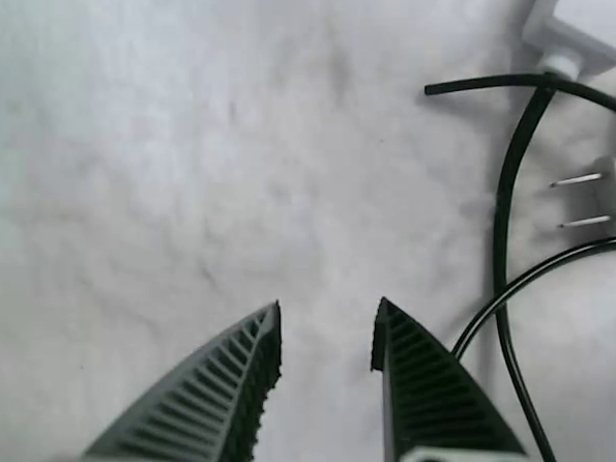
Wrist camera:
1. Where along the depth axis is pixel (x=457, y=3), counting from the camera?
Roughly 15cm
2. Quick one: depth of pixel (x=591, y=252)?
Roughly 14cm
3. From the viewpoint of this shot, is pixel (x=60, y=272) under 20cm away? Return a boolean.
True
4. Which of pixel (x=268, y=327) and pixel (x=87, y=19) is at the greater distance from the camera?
Pixel (x=87, y=19)
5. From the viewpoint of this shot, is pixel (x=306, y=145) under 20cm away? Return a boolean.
True
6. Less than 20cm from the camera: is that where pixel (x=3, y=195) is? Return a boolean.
True
